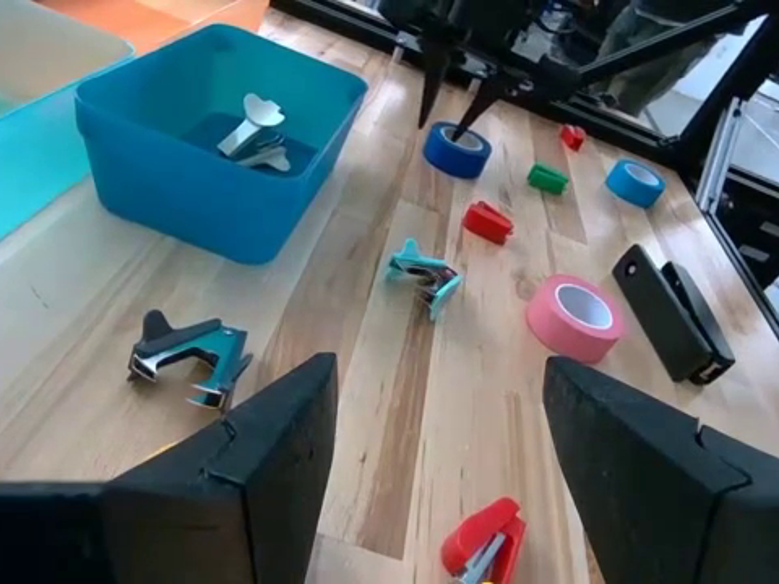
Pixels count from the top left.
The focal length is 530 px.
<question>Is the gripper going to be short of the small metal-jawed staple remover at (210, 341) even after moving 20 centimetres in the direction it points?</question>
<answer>Nope</answer>
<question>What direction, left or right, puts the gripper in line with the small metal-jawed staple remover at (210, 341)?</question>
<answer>Left</answer>
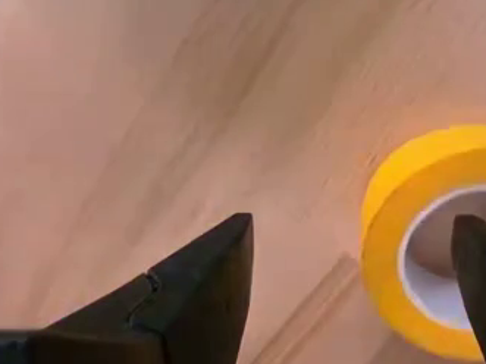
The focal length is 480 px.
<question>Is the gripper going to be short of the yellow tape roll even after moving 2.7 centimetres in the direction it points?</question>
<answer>Nope</answer>
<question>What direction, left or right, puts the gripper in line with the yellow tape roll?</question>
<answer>Right</answer>
